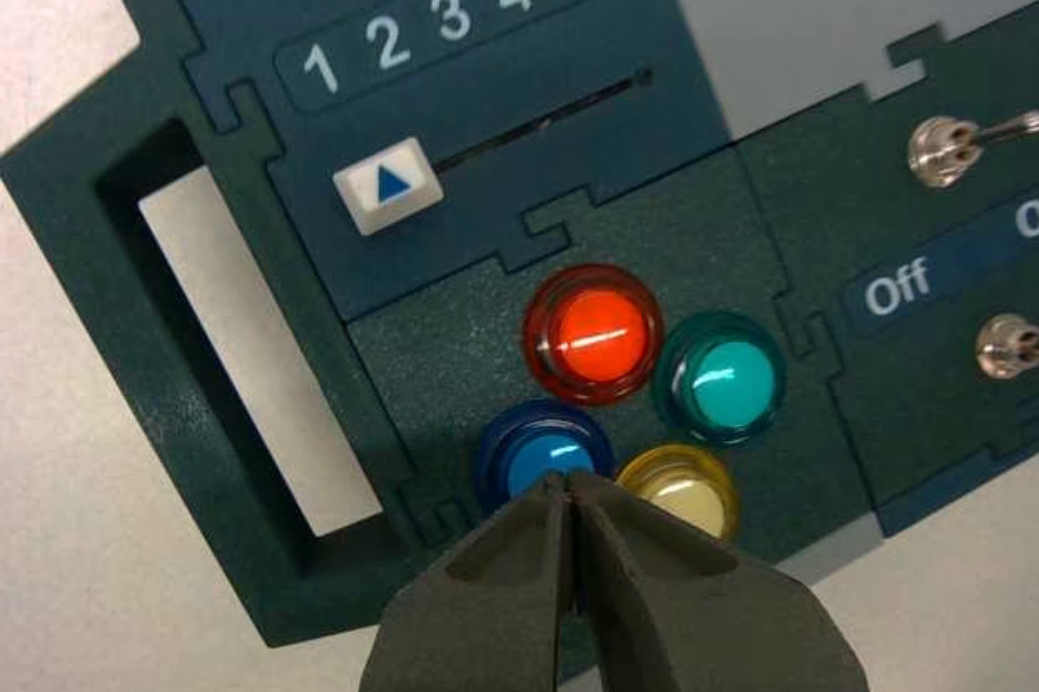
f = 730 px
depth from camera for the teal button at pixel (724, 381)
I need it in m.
Approx. 0.166 meters.

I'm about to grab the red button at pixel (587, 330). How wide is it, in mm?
Approx. 31 millimeters.

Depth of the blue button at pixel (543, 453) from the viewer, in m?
Approx. 0.160 meters.

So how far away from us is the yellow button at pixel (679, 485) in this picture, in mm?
Approx. 168 millimeters.

